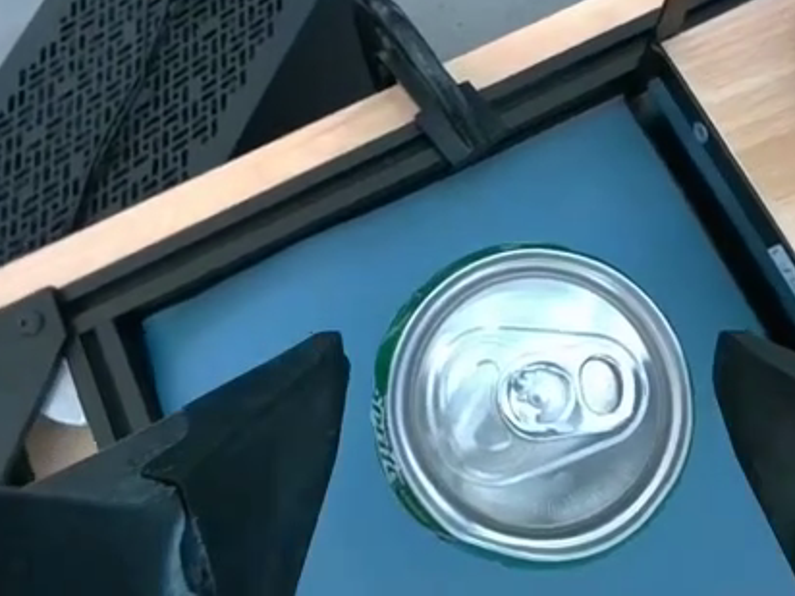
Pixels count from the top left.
**How far are the gripper fingertips from the can at <539, 402>?**
0.7 centimetres

